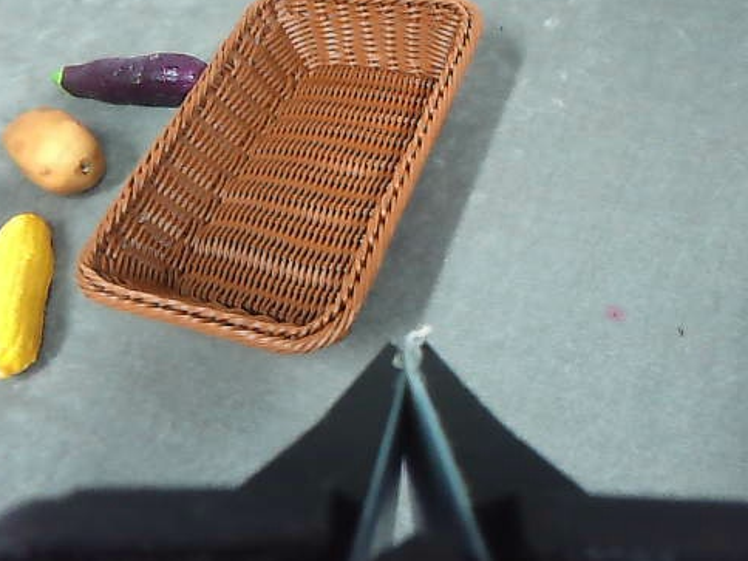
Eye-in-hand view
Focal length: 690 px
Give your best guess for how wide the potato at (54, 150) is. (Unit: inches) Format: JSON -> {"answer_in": 2.2}
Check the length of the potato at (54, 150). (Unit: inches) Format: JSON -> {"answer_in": 3.1}
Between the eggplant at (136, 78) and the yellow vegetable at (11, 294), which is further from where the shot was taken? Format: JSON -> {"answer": "eggplant"}
